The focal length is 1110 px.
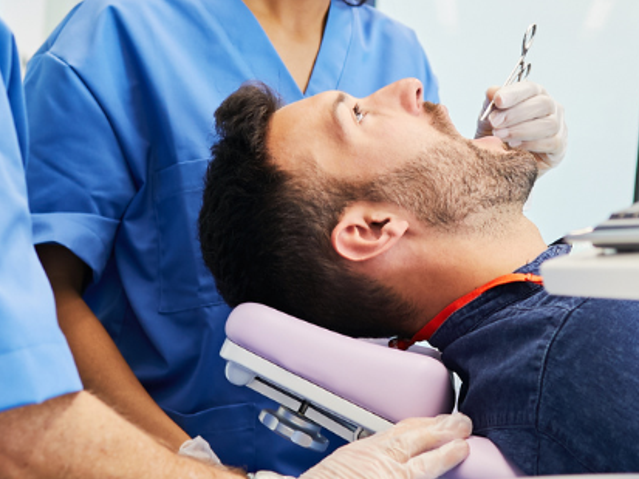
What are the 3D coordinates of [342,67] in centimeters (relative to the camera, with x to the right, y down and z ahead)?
(4, -27, 174)

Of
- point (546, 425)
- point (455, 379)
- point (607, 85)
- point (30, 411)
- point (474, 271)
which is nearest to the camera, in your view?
point (30, 411)

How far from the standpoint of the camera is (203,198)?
1.46m

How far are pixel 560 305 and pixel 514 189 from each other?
38 cm

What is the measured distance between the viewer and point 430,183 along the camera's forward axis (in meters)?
1.39

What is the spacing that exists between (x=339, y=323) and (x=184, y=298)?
21 centimetres

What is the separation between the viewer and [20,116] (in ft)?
3.55

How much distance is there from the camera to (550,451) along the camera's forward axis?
983mm

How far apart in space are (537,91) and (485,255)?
401 mm

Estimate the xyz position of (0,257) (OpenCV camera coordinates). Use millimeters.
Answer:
(-229, 12, 828)

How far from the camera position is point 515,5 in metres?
3.16

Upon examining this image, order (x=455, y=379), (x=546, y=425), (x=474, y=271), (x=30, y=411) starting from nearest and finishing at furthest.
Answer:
1. (x=30, y=411)
2. (x=546, y=425)
3. (x=455, y=379)
4. (x=474, y=271)

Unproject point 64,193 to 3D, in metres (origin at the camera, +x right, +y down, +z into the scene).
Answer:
(-0.32, -0.06, 1.42)

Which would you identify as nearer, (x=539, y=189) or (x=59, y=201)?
(x=59, y=201)

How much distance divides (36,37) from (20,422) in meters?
3.12

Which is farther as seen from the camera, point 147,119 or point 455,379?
point 147,119

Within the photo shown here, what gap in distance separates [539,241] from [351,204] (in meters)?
0.27

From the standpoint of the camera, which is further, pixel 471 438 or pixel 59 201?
pixel 59 201

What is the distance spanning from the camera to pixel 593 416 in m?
0.94

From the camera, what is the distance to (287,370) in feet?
3.63

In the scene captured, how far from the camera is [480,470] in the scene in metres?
0.99

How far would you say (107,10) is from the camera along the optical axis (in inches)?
59.5

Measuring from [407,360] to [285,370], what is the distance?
0.40 feet
